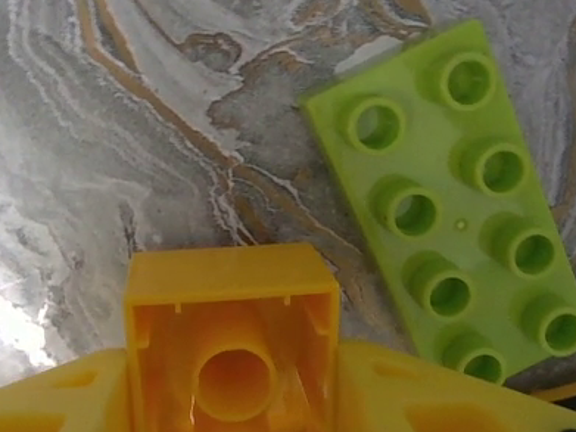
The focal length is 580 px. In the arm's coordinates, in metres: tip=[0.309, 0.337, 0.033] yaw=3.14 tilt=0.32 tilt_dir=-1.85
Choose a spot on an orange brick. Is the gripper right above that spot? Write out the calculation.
Orange brick: at (232, 345)
Where the gripper would land: (232, 371)
Error right in the picture ≈ -0.001 m
Error up in the picture ≈ 0.008 m
Picture right, in the arm's axes = (cos(yaw), sin(yaw)) = (cos(3.14), sin(3.14)) = (-1.000, 0.002)
Picture up, in the arm's axes = (-sin(yaw), cos(yaw)) = (-0.002, -1.000)
Move = error right × picture right + error up × picture up = -0.001 × (-1.000, 0.002) + 0.008 × (-0.002, -1.000) = (0.001, -0.008) m
New position = tip + move = (0.309, 0.337) + (0.001, -0.008) = (0.310, 0.329) m
Distance to move = √(0.001² + (-0.008)²) = 0.008 m
Lined up (within 0.02 m)? 0.008 < 0.02, so yes
